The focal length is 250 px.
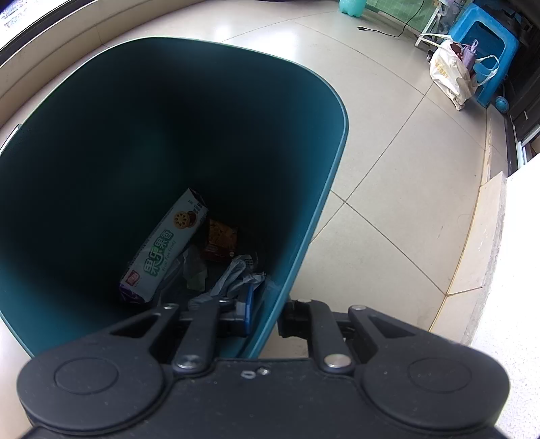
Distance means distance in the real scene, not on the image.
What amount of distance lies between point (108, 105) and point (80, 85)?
0.038 m

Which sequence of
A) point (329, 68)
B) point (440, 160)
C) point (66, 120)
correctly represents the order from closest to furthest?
1. point (66, 120)
2. point (440, 160)
3. point (329, 68)

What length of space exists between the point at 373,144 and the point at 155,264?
18.80 inches

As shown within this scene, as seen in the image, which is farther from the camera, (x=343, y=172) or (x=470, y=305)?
(x=343, y=172)

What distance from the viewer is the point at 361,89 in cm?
55.9

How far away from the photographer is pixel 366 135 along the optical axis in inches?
19.44

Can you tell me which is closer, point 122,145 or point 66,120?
point 66,120

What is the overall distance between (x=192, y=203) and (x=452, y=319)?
18.00 inches

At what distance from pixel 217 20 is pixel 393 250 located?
0.939 meters

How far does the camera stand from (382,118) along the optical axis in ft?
1.720

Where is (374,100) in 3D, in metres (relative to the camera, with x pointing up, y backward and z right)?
(0.349, -0.547, 0.285)

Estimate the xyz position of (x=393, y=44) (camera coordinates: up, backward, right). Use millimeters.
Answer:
(799, -731, 539)

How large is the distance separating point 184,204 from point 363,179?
33.1cm

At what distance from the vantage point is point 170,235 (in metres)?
0.312

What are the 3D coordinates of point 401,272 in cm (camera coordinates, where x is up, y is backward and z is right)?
(-6.6, -39.3, 23.8)

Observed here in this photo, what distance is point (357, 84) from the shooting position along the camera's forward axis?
0.565 metres

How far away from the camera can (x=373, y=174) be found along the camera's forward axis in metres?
0.457

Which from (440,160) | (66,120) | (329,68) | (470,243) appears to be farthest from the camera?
(329,68)

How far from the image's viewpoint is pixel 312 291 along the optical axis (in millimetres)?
369

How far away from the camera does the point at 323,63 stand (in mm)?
587

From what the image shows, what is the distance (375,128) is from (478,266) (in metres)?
0.373

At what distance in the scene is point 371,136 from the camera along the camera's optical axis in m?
0.495

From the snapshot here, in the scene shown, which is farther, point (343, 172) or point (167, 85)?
point (343, 172)
